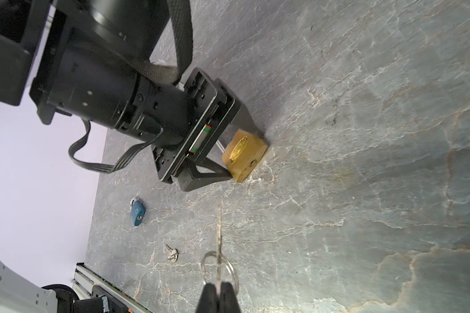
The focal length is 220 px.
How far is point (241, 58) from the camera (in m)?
0.336
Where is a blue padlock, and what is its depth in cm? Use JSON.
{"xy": [137, 213], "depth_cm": 46.0}
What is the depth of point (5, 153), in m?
0.646
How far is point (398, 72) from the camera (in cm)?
18.6
